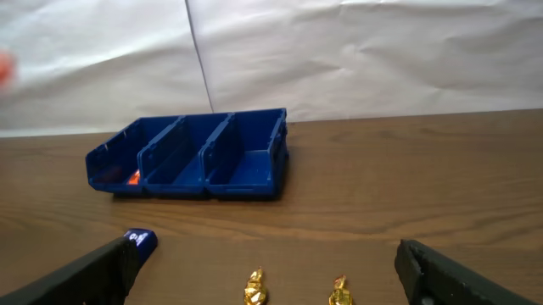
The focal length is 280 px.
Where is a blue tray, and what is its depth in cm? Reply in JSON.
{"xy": [215, 153], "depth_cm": 41.4}
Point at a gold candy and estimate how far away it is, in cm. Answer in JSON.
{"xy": [255, 289], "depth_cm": 26.9}
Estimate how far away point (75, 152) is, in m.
0.656
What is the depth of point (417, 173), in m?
0.404
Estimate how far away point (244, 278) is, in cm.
29.3
